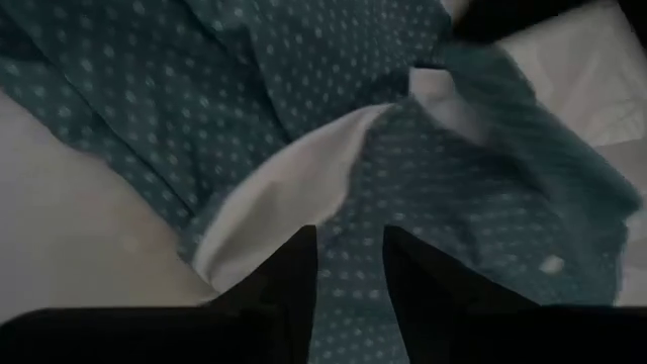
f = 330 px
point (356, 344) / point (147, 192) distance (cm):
13
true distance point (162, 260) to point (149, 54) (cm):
9
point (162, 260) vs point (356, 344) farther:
point (356, 344)
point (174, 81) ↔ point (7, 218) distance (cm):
8
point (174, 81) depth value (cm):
15
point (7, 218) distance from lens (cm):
12
